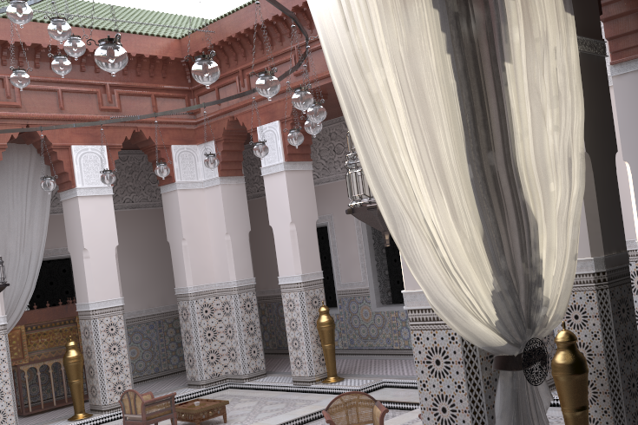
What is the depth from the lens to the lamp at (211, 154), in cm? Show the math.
Opposite edges: (204, 106), (205, 166)
True size across the view ≈ 32.1 cm
Size in the image = √((205 − 204)² + (166 − 106)²) = 60 px
Focal length ≈ 770 px
Distance = focal length × true size / size in the image = 770 × 32.1 / 60 = 411.9 cm
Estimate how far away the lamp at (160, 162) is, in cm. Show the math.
Opposite edges: (157, 120), (158, 177)
True size across the view ≈ 31.2 cm
Size in the image = √((158 − 157)² + (177 − 120)²) = 57 px
Distance = focal length × true size / size in the image = 770 × 31.2 / 57 = 421.5 cm
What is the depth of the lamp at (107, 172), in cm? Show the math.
Opposite edges: (100, 127), (112, 185)
True size across the view ≈ 32.7 cm
Size in the image = √((112 − 100)² + (185 − 127)²) = 59 px
Distance = focal length × true size / size in the image = 770 × 32.7 / 59 = 426.8 cm
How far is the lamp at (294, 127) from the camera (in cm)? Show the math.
Opposite edges: (288, 80), (288, 143)
True size across the view ≈ 30.2 cm
Size in the image = 143 − 80 = 63 px
Distance = focal length × true size / size in the image = 770 × 30.2 / 63 = 369.1 cm
